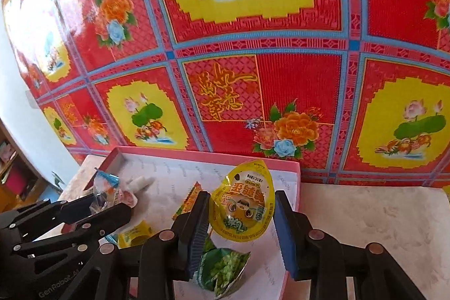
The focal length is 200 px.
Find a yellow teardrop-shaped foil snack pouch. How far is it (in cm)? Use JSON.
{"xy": [243, 203], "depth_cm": 10.7}
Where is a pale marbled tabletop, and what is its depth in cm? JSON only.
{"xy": [375, 220], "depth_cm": 17.0}
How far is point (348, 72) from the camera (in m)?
0.13
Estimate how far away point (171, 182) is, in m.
0.25
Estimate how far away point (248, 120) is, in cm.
19.2
